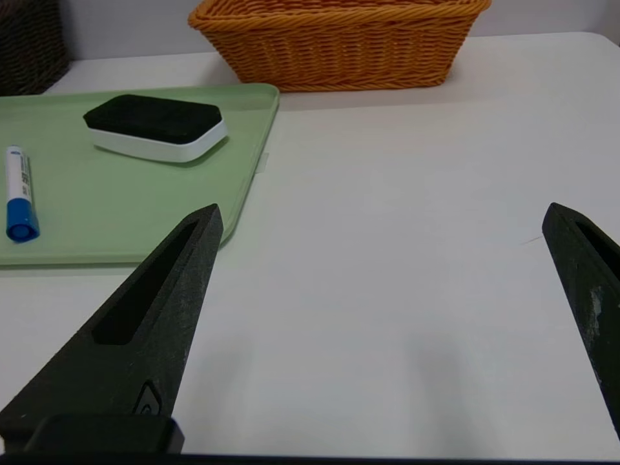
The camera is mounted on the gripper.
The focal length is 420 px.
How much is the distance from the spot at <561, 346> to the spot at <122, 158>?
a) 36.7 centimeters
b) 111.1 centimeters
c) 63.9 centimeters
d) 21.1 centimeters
a

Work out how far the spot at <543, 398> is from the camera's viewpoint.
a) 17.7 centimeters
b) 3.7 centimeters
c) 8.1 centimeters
a

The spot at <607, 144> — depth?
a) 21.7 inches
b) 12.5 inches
b

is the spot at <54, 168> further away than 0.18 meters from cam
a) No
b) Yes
b

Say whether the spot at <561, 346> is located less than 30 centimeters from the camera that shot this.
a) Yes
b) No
a

